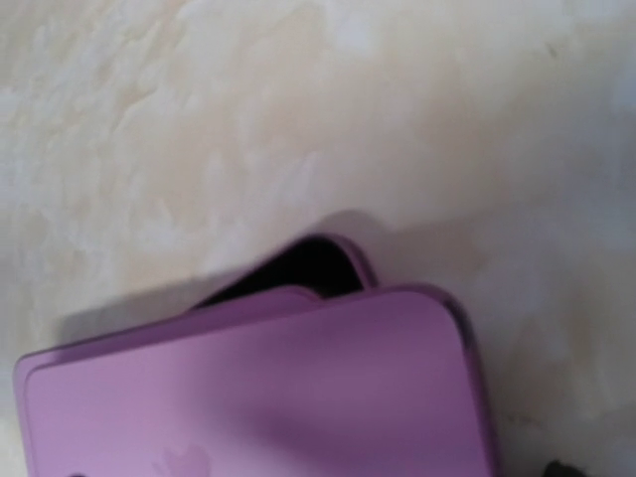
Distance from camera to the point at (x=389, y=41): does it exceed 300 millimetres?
no

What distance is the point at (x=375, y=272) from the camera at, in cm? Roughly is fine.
roughly 12 centimetres

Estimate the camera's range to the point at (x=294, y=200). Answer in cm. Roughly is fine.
roughly 14 centimetres

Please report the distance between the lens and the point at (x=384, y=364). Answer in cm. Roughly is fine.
roughly 10 centimetres

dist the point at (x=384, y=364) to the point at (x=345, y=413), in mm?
roughly 14 millimetres

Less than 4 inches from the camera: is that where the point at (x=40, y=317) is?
no

